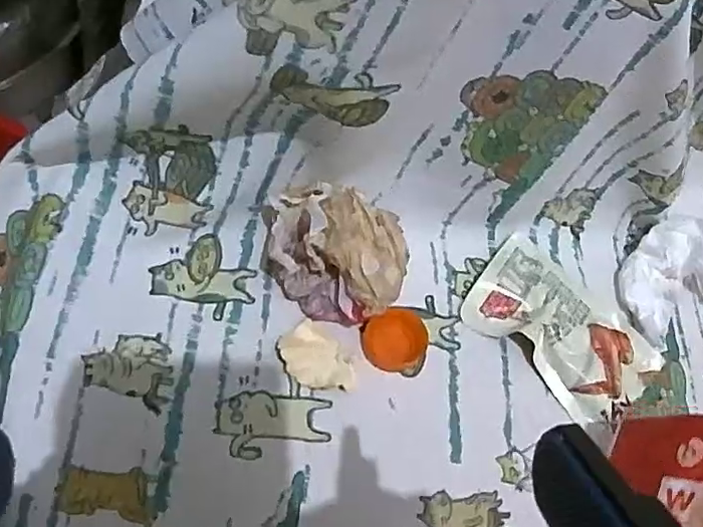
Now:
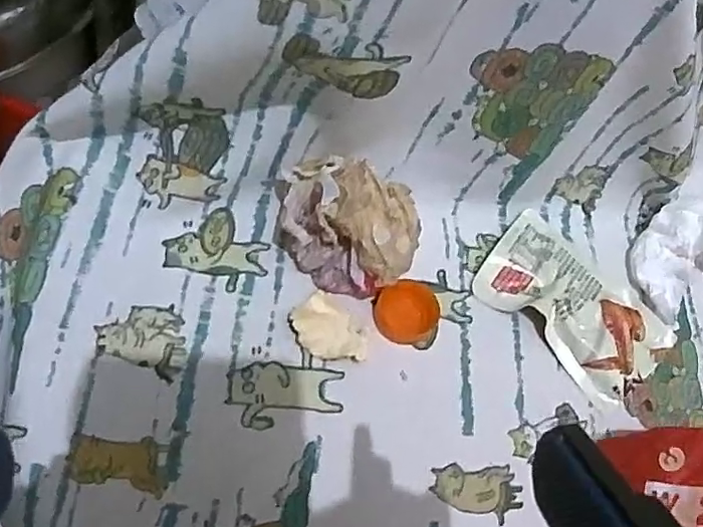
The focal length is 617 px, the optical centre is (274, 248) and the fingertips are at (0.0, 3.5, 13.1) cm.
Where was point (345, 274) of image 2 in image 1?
[333, 302]
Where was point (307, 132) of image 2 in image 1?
[295, 158]
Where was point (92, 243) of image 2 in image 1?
[79, 270]
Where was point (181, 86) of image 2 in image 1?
[167, 114]
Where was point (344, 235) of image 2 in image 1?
[332, 264]
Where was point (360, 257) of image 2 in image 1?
[348, 286]
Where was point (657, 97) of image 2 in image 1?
[648, 122]
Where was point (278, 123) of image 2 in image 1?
[266, 150]
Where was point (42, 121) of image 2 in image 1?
[27, 148]
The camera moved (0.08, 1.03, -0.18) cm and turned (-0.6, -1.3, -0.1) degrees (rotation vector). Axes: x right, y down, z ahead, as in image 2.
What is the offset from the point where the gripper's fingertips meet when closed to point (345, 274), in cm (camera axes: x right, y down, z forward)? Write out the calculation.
Match in image 1: (333, 302)
Lens distortion: small
Corrected for the turn = (333, 302) rotated by (0.6, 1.3, 0.1) degrees = (347, 296)
Parallax in y = 296 - 274 = 22 px
Pixels from centre = 296 - 248 = 48 px
Depth = (focal length * move down - pixels from centre * move ahead) / parallax = (617 * 1.03 - 48 * (-0.18)) / 22 = (635.51 - (-8.64)) / 22 = 644.15 / 22 = 29.3 cm
Right of the camera = (x - centre x) * depth / focal length = (345 - 274) * 29.3 / 617 = 3.4 cm
Down from the camera = (y - centre y) * depth / focal length = (274 - 248) * 29.3 / 617 = 1.2 cm
From the fingertips = (right, down, depth) - fingertips = (3.4, 1.2, 29.3) - (0.0, 3.5, 13.1) = (3.4, -2.3, 16.2) cm
Between the fingers? no
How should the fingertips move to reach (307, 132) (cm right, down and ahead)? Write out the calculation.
Match in image 1: (295, 158)
Lens distortion: too large to triangulate
Depth by eye ≈ 29.1 cm
Right of the camera = (x - centre x) * depth / focal length = (307 - 274) * 29.1 / 617 = 1.6 cm
Down from the camera = (y - centre y) * depth / focal length = (132 - 248) * 29.1 / 617 = -5.5 cm
From the fingertips = (right, down, depth) - fingertips = (1.6, -5.5, 29.1) - (0.0, 3.5, 13.1) = (1.6, -9.0, 16.0) cm
Between the fingers? no
